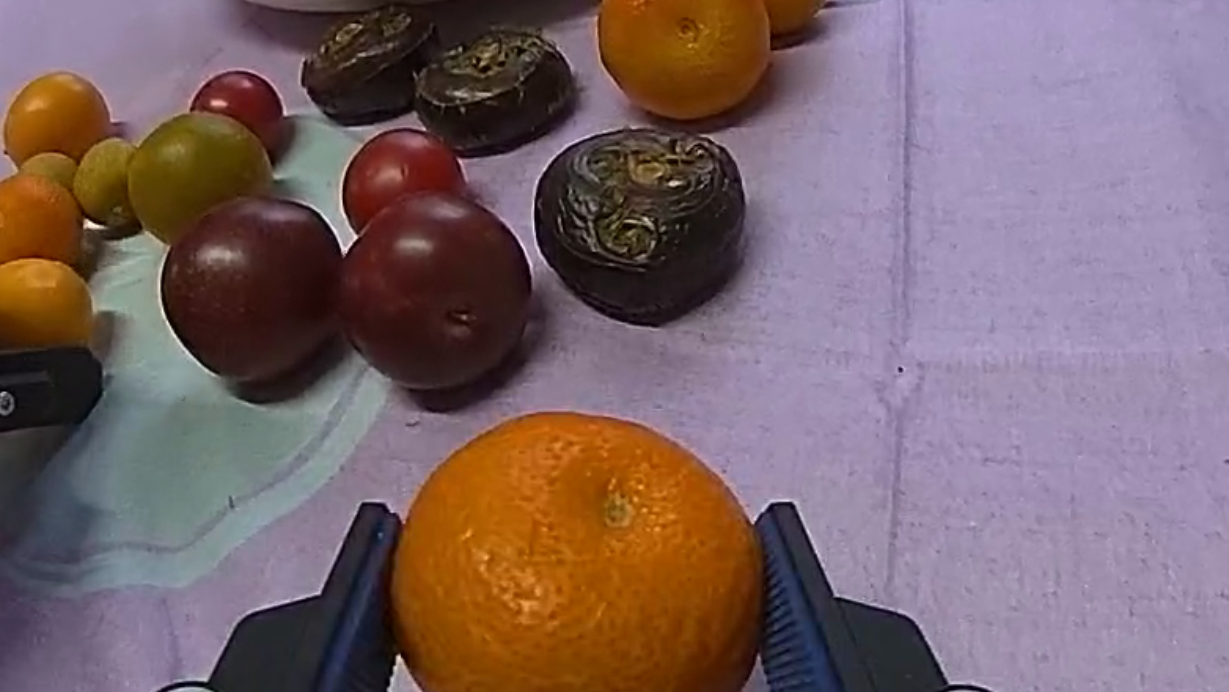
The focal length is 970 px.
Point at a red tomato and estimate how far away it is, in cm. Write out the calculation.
Pixel: (404, 159)
Opposite edges: (341, 193), (451, 151)
Size in pixels = sqrt((451 - 341)**2 + (193 - 151)**2) = 118 px
Real size ~ 2.8 cm
Depth = focal length * real size / size in pixels = 970 * 2.8 / 118 = 23.0 cm
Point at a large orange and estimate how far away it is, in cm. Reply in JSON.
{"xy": [579, 563], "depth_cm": 10.2}
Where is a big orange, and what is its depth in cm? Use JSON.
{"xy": [21, 224], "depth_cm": 23.7}
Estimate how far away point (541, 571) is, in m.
0.10
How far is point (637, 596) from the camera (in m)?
0.10
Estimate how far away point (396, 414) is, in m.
0.20
